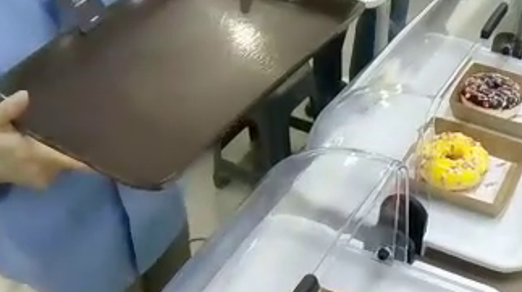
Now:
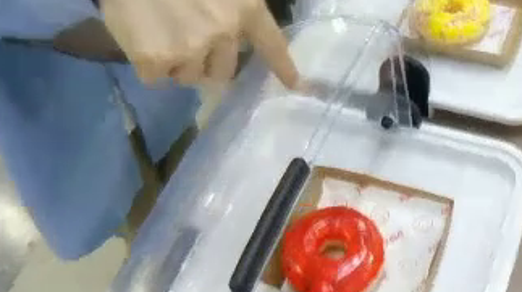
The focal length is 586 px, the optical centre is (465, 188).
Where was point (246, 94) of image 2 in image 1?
[256, 210]
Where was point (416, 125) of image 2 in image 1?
[409, 260]
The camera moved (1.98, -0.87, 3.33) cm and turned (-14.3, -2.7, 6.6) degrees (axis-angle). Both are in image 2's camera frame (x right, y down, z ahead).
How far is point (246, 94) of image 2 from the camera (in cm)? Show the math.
In image 1: (256, 210)
Lens distortion: too large to triangulate
Depth by eye ≈ 43.2 cm
